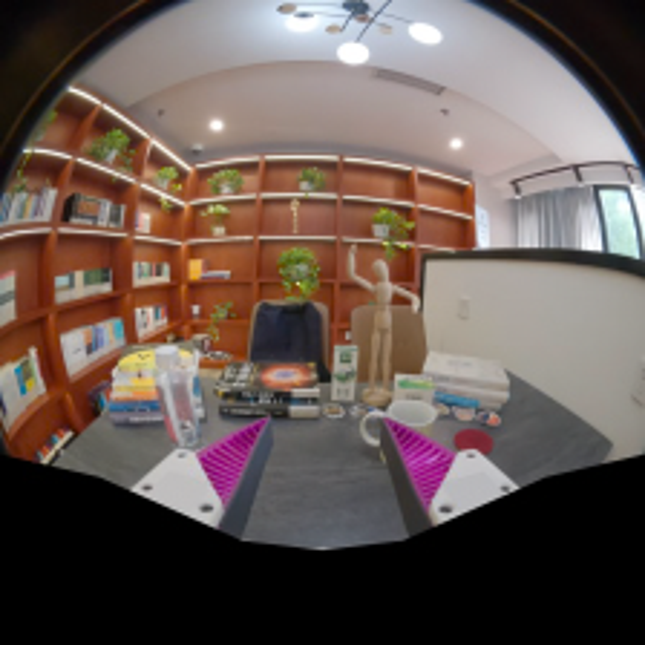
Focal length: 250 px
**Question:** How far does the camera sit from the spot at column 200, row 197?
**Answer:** 2.13m.

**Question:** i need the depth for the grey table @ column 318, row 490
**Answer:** 0.30m.

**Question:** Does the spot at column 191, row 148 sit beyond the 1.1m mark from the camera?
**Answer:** Yes.

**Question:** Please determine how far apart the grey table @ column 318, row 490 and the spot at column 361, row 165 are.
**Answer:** 2.75m.

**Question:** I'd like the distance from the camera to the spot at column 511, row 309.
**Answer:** 0.70m.

